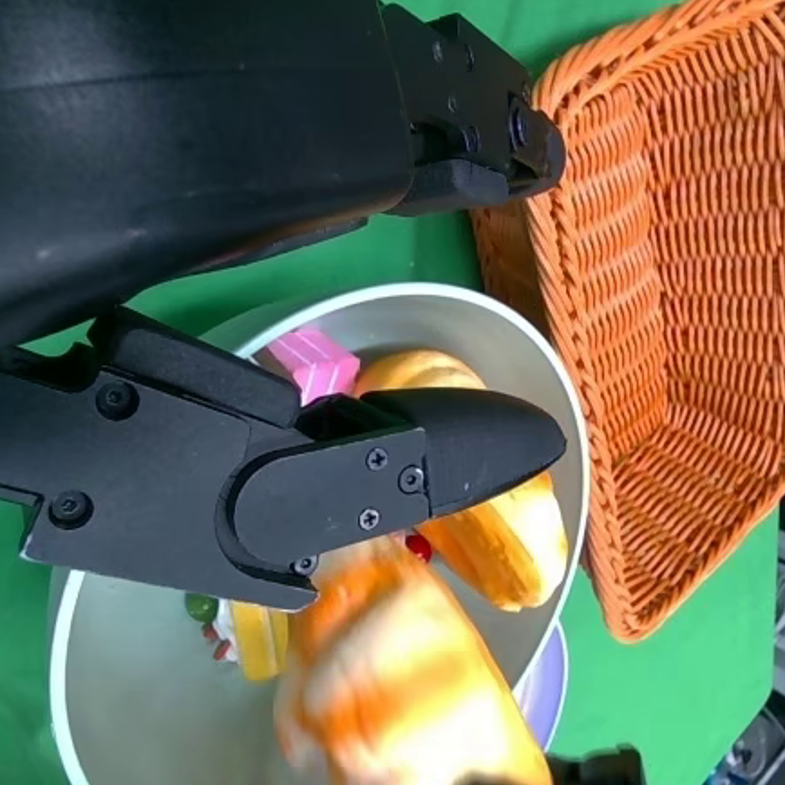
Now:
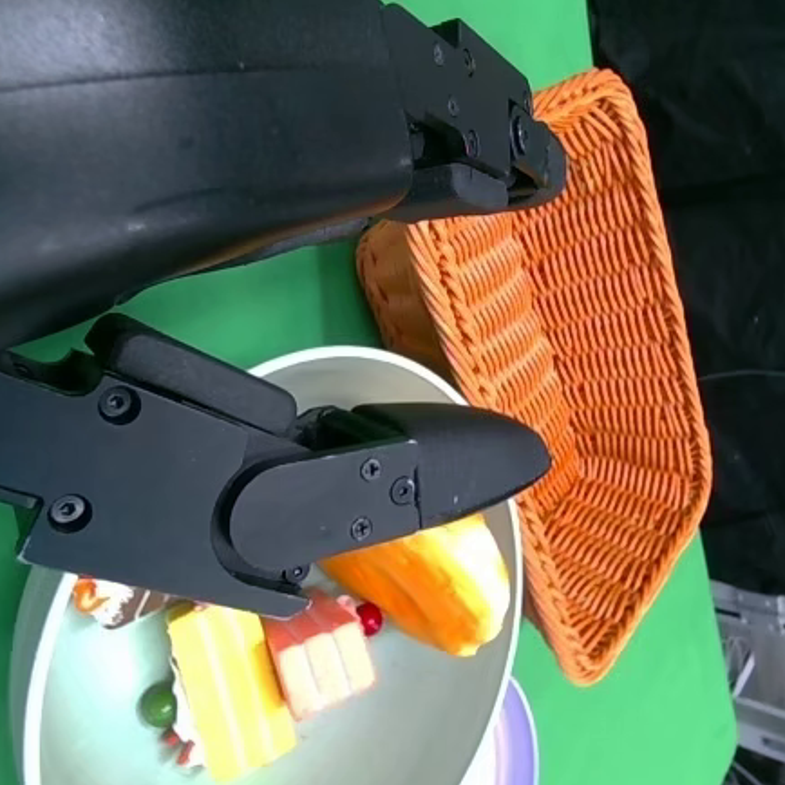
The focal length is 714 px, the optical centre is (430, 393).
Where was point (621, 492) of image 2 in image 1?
[705, 448]
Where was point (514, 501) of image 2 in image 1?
[589, 458]
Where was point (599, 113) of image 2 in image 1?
[775, 20]
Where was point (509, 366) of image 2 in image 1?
[610, 299]
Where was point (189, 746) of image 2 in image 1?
[225, 644]
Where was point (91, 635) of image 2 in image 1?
hidden
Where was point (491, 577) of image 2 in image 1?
[545, 550]
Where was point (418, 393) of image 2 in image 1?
[505, 336]
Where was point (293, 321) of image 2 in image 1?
[384, 225]
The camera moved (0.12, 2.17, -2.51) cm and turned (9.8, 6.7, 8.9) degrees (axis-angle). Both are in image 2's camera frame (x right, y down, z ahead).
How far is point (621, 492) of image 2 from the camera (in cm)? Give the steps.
Same point in image 1: (705, 448)
Lens distortion: small
With the camera's turn undone = (705, 448) rotated by (-9.8, -6.7, -8.9) degrees = (632, 532)
Shift in y = 532 - 492 = 40 px
Pixels from centre = 532 - 393 = 139 px
Depth = (focal length * move down - pixels from centre * move ahead) / shift = (714 * 2.17 - 139 * (-2.51)) / 40 = (1549.38 - (-348.89)) / 40 = 1898.27 / 40 = 47.5 cm
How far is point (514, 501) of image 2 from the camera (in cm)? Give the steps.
Same point in image 1: (589, 458)
Lens distortion: small
With the camera's turn undone = (589, 458) rotated by (-9.8, -6.7, -8.9) degrees = (524, 562)
Shift in y = 562 - 501 = 61 px
Pixels from centre = 562 - 393 = 169 px
Depth = (focal length * move down - pixels from centre * move ahead) / shift = (714 * 2.17 - 169 * (-2.51)) / 61 = (1549.38 - (-424.19)) / 61 = 1973.57 / 61 = 32.4 cm
